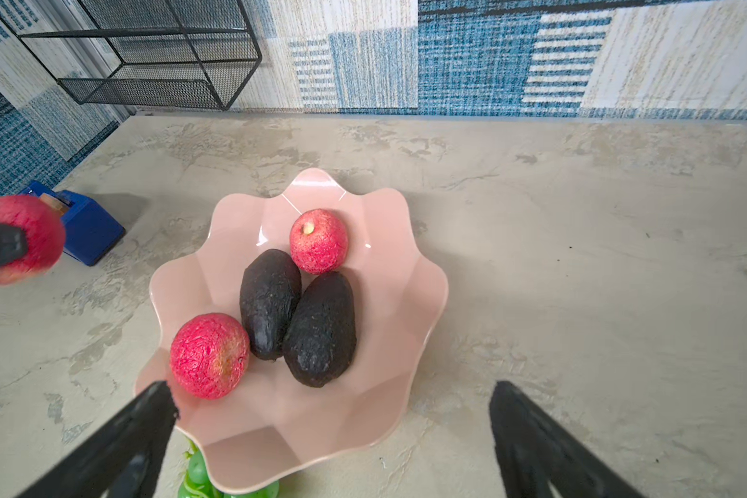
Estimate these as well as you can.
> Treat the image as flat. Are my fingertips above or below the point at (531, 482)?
above
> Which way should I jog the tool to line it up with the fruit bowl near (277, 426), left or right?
left
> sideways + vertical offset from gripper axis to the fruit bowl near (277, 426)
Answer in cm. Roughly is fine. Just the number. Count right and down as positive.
(-4, 14)
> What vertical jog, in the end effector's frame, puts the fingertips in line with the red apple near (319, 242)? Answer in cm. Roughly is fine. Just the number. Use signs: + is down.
6
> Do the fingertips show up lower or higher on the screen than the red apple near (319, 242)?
lower
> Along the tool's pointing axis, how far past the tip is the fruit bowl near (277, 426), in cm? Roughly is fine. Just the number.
9
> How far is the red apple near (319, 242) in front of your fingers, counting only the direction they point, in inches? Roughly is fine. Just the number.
7
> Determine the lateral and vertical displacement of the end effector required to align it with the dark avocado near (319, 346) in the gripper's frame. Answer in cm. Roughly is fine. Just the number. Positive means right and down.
(-1, 10)
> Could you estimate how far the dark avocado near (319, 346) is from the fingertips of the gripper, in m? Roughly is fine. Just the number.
0.15
